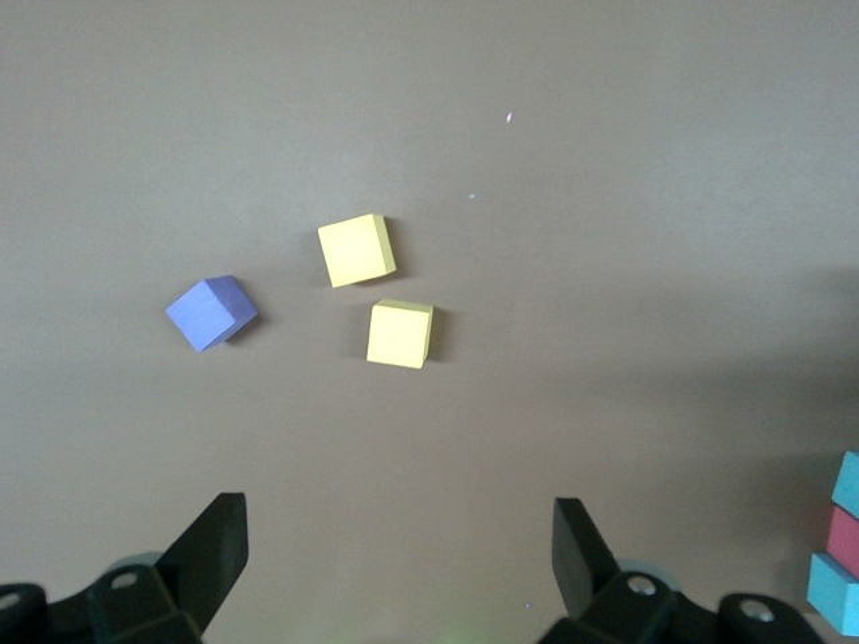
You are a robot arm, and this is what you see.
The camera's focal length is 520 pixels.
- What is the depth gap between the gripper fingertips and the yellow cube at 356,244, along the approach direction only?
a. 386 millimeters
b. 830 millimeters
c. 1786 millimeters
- a
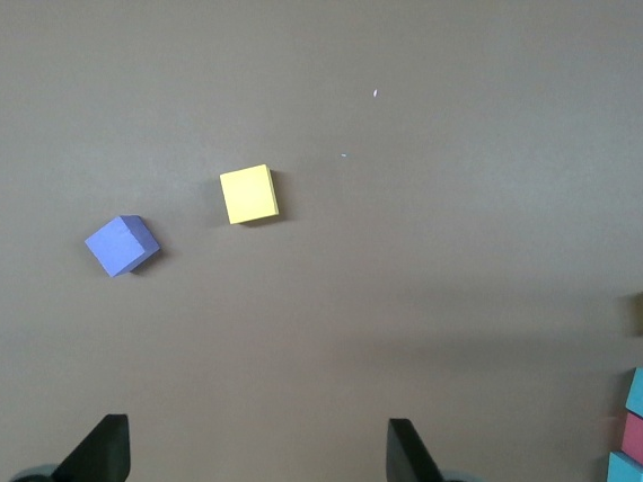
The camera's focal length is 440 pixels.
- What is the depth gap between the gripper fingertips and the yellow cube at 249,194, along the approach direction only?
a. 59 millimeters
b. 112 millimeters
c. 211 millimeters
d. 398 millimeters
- d
